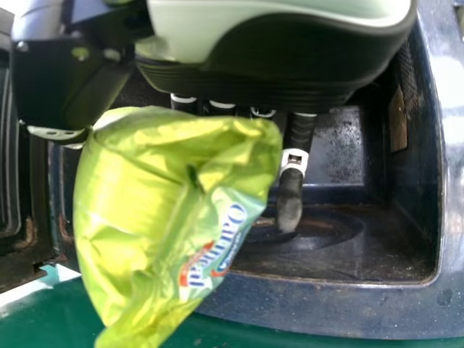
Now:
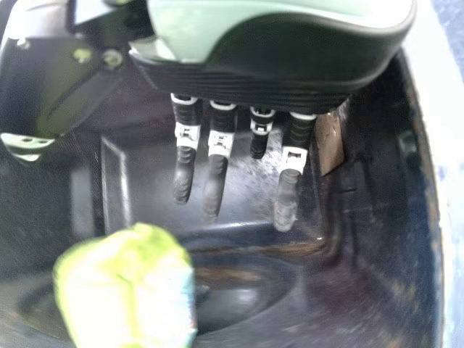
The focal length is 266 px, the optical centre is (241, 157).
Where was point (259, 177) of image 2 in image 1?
[338, 146]
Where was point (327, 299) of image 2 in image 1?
[384, 240]
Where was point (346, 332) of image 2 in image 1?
[394, 256]
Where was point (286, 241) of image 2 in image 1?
[356, 201]
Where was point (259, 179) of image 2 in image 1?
[337, 148]
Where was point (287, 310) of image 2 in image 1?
[358, 243]
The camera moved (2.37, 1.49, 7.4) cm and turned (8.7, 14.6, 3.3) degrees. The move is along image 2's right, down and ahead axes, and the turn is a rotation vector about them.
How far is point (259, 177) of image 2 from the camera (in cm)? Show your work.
Same point in image 1: (338, 146)
Lens distortion: small
Without the rotation = (338, 146) rotated by (-8.7, -14.6, -3.3) degrees = (267, 183)
Parallax in x = 267 - 259 = 8 px, too small to triangulate
Depth ~ 37.5 cm
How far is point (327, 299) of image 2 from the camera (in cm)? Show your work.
Same point in image 1: (384, 240)
Lens distortion: too large to triangulate
Depth ~ 12.4 cm
